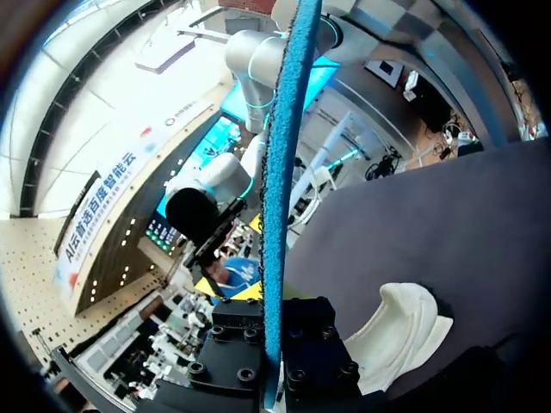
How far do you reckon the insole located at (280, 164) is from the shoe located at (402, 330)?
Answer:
21.7 cm
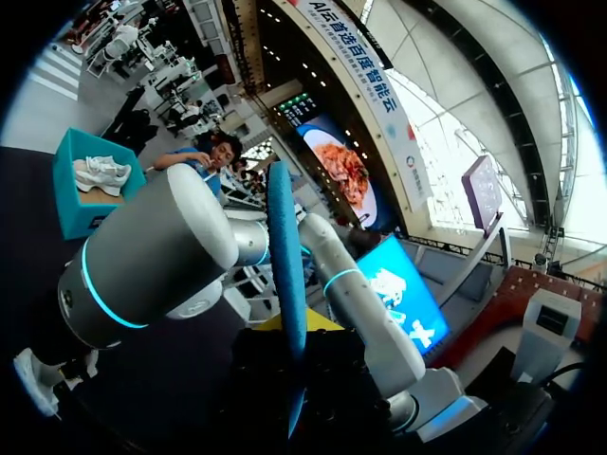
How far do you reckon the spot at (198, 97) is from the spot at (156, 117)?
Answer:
178.5 cm
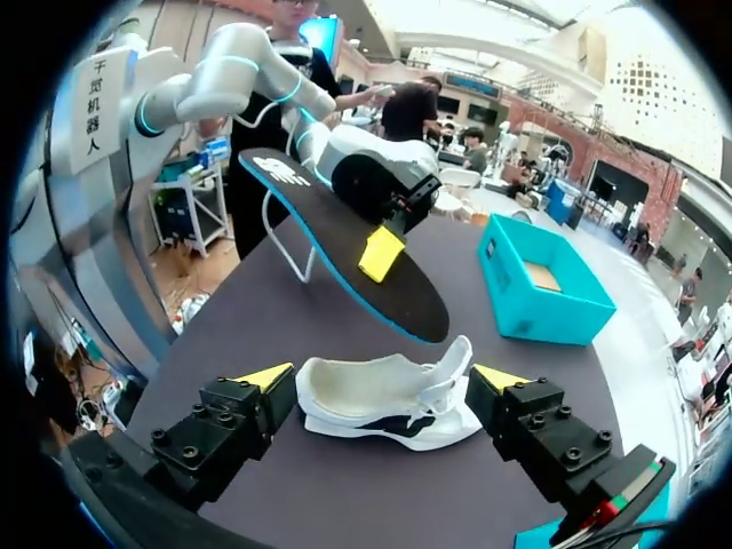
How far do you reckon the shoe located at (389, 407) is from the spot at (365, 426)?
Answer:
5.3 cm
